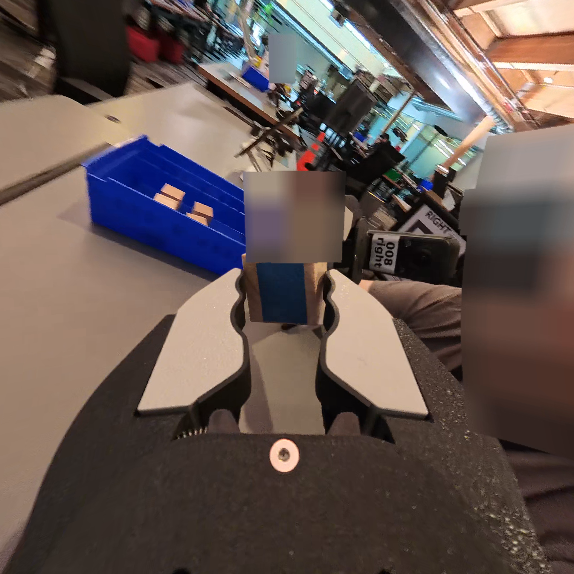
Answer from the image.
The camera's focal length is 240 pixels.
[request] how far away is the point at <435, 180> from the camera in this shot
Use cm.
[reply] 277.4
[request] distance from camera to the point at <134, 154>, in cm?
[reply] 47.6
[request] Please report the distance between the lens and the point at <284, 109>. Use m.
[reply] 1.983
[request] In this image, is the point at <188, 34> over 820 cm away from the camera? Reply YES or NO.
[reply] NO
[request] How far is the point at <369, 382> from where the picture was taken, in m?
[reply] 0.069
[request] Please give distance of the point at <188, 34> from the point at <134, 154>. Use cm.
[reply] 612.0
